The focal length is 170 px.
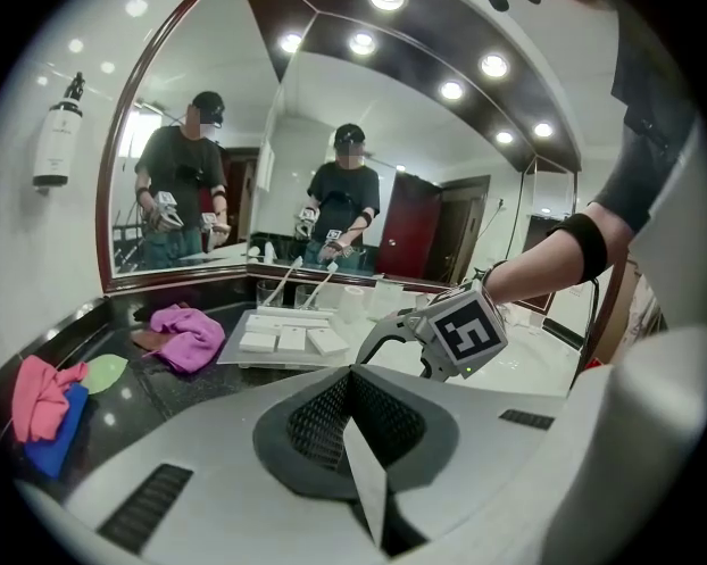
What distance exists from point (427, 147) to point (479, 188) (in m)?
0.680

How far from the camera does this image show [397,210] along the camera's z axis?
195.8cm

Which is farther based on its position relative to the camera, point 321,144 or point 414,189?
point 414,189

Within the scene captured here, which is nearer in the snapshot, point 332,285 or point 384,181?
point 332,285

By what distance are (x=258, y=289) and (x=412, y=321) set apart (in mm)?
400

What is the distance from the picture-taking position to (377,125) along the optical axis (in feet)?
4.175

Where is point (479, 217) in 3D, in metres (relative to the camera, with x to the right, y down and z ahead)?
(1.260, -0.639, 1.444)

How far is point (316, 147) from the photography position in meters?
1.468

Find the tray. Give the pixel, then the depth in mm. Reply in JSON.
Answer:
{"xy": [230, 355], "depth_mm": 255}

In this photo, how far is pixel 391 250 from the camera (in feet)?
6.899

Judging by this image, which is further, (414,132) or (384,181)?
(384,181)

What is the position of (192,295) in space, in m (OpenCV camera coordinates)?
(-0.420, 0.035, 0.347)

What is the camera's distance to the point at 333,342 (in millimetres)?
346

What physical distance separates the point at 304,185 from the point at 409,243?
1.440 m

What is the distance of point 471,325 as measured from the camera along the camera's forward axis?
5.88 inches

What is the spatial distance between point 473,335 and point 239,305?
0.576 m

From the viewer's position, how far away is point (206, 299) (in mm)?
383

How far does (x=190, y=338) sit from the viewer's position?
0.816 feet
